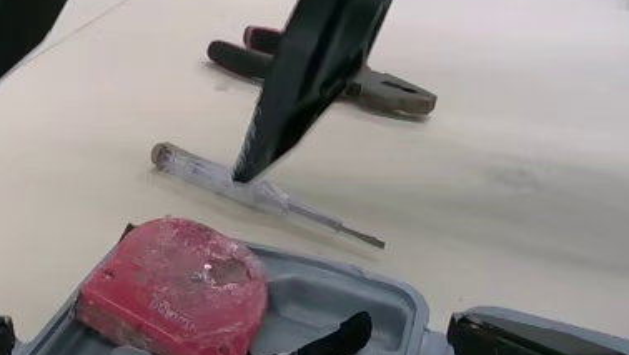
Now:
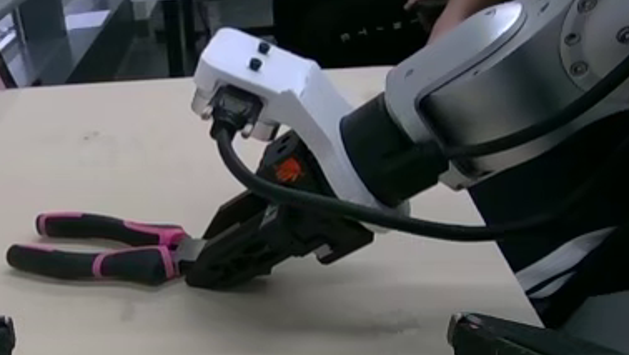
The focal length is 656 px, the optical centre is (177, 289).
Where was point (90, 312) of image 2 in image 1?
[233, 110]
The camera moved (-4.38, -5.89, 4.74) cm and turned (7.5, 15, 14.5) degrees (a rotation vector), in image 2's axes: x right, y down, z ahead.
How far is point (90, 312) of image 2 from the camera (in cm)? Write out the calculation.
In image 1: (233, 110)
Lens distortion: small
Corrected for the turn = (233, 110) rotated by (-7.5, -15, -14.5) degrees = (26, 210)
Parallax in y = 210 - 312 = -102 px
Pixels from centre = 210 - 289 = -79 px
Depth = (focal length * move down - pixels from centre * move ahead) / parallax = (656 * (-5.89) - (-79) * 4.74) / (-102) = (-3863.84 - (-374.46)) / (-102) = -3489.38 / (-102) = 34.2 cm
